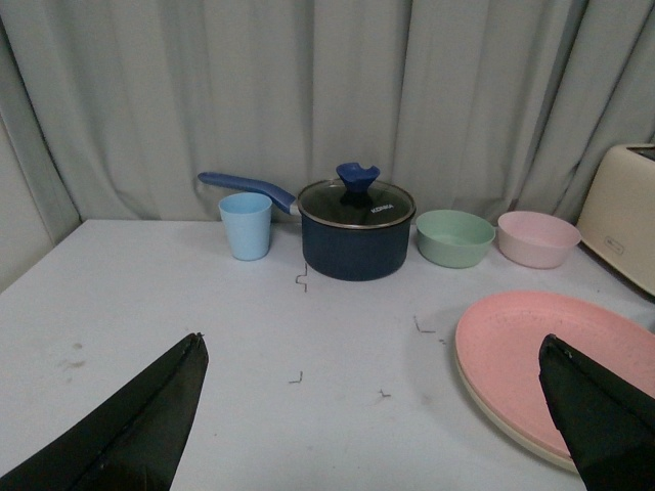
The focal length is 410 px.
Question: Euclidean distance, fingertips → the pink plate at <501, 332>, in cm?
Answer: 42.3 centimetres

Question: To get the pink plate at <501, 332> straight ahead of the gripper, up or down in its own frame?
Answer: down

